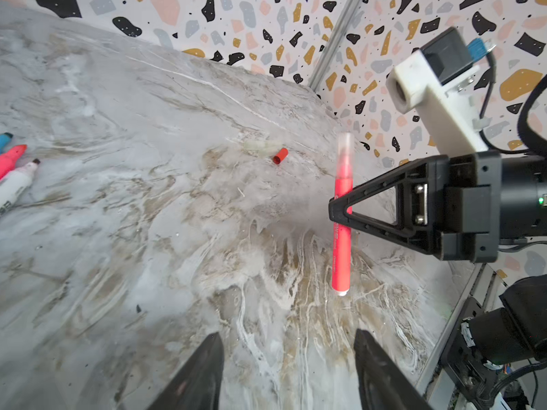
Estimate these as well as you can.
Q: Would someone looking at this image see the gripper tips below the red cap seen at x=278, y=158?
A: Yes.
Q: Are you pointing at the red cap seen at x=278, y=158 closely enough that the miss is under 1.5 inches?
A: yes
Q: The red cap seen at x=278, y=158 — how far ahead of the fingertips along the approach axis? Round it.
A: The red cap seen at x=278, y=158 is 35 centimeters ahead.
